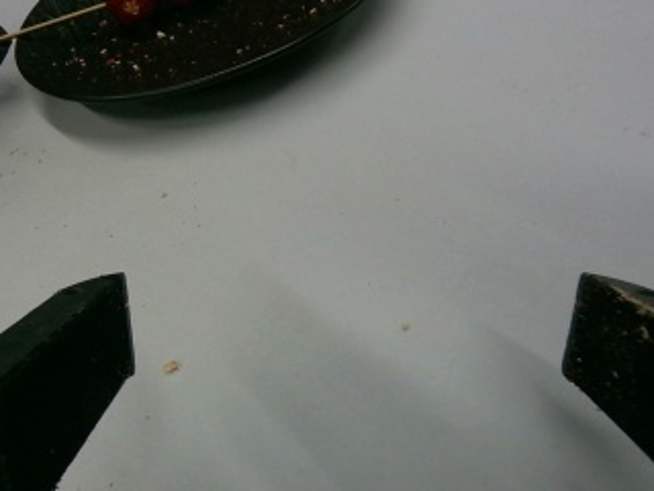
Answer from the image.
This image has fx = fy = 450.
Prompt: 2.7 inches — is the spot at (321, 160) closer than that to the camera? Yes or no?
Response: no

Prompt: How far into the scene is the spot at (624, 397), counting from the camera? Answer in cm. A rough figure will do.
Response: I'd say 8 centimetres.

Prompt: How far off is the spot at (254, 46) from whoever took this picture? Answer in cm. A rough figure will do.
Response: Close to 20 centimetres.

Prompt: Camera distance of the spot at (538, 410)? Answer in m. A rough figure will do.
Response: Roughly 0.11 metres.

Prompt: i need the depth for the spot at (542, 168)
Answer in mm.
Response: Maybe 148 millimetres.

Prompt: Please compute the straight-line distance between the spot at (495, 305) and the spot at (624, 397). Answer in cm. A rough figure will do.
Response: Close to 5 centimetres.

